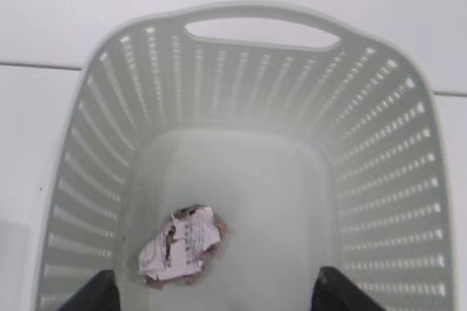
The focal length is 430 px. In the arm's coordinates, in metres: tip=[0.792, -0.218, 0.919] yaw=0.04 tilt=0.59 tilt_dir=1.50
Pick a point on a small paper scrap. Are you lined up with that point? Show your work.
Small paper scrap: at (187, 238)
Where the gripper would land: (195, 269)
Offset right in the picture ≈ -0.004 m
Offset up in the picture ≈ 0.016 m
Picture right, in the arm's axes = (cos(yaw), sin(yaw)) = (cos(0.04), sin(0.04)) = (0.999, 0.040)
Picture up, in the arm's axes = (-sin(yaw), cos(yaw)) = (-0.040, 0.999)
Move = offset right × picture right + offset up × picture up = -0.004 × (0.999, 0.040) + 0.016 × (-0.040, 0.999) = (-0.005, 0.016) m
Target = tip + move = (0.792, -0.218) + (-0.005, 0.016) = (0.787, -0.202) m
Distance to move = √((-0.005)² + 0.016²) = 0.017 m
Lined up (within 0.02 m)? 0.017 < 0.02, so yes
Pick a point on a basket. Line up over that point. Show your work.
Basket: at (310, 147)
Where the gripper would land: (195, 269)
Offset right in the picture ≈ 0.072 m
Offset up in the picture ≈ 0.073 m
Picture right, in the arm's axes = (cos(yaw), sin(yaw)) = (cos(0.04), sin(0.04)) = (0.999, 0.040)
Picture up, in the arm's axes = (-sin(yaw), cos(yaw)) = (-0.040, 0.999)
Move = offset right × picture right + offset up × picture up = 0.072 × (0.999, 0.040) + 0.073 × (-0.040, 0.999) = (0.069, 0.076) m
Target = tip + move = (0.792, -0.218) + (0.069, 0.076) = (0.861, -0.142) m
Distance to move = √(0.069² + 0.076²) = 0.103 m
Lined up before moving (within 0.02 m)? 0.103 ≥ 0.02, so no
